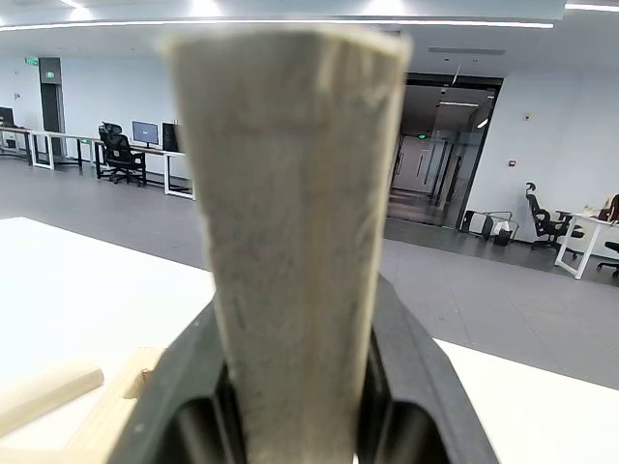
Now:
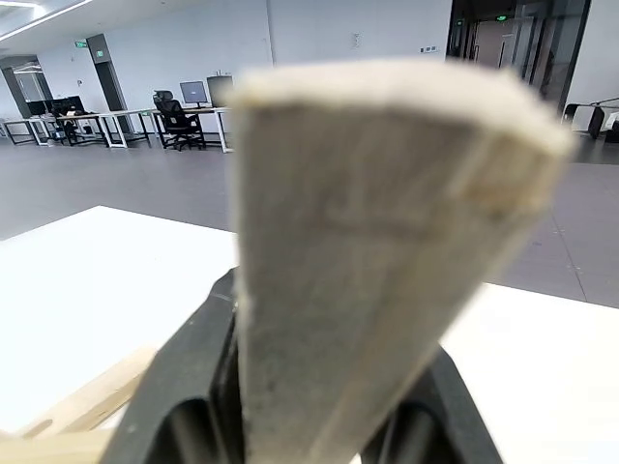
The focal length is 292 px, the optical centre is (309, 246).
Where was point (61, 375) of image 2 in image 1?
out of view
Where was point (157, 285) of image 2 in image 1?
[87, 301]
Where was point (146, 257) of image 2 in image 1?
[77, 273]
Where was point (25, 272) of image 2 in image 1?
out of view
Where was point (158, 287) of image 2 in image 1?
[88, 302]
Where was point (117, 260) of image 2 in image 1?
[42, 272]
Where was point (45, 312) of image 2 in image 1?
out of view
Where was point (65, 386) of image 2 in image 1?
out of view
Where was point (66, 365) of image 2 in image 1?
out of view
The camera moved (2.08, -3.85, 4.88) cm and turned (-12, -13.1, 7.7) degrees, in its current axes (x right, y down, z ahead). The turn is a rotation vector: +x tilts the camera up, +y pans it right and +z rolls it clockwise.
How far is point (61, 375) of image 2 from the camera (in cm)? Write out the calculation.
Same point in image 1: out of view, so can't triangulate
Depth by eye: about 29.3 cm
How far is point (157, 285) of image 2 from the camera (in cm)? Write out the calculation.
Same point in image 1: (87, 301)
Lens distortion: small
Without the rotation = (87, 301) rotated by (12, 13.1, -7.7) degrees = (186, 257)
Disparity in x = 186 - 157 = 29 px
Pixels from centre = 186 - 309 = -123 px
Depth = (focal length * move right - pixels from centre * move ahead) / disparity = (292 * 2.08 - (-123) * 4.88) / 29 = (607.36 - (-600.24)) / 29 = 1207.6 / 29 = 41.6 cm
